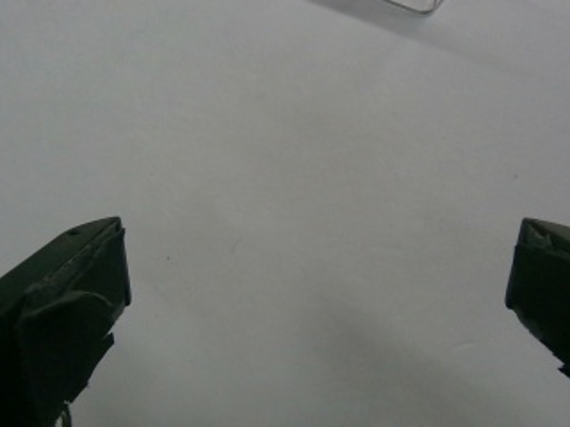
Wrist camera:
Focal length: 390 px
Which would the camera see as farther away: the spot at pixel (303, 120) or the spot at pixel (298, 328)?
Answer: the spot at pixel (303, 120)
Range to the spot at pixel (455, 344)?
Answer: 6 inches
Between the spot at pixel (225, 125) and the spot at pixel (63, 328), which is further from where the shot was taken?
Answer: the spot at pixel (225, 125)
Estimate how far the spot at pixel (63, 328) lies from the spot at pixel (225, 125) in the physical scene.
Answer: 6 inches
So how far away from us is the spot at pixel (542, 120) in this picture?
Answer: 7 inches
Camera distance of the spot at pixel (173, 216)?
Answer: 7 inches
